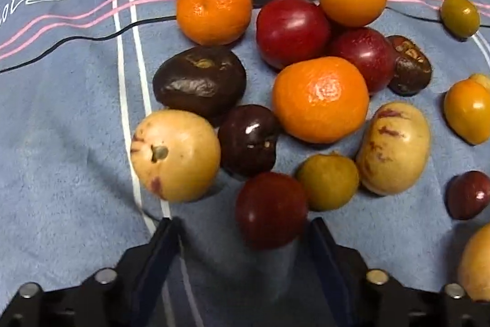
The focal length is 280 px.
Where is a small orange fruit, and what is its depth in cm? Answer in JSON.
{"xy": [318, 96], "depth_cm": 11.2}
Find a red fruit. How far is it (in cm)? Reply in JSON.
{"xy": [293, 29], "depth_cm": 12.9}
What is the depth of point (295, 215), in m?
0.106
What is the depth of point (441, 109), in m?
0.153
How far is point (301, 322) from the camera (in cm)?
10.8
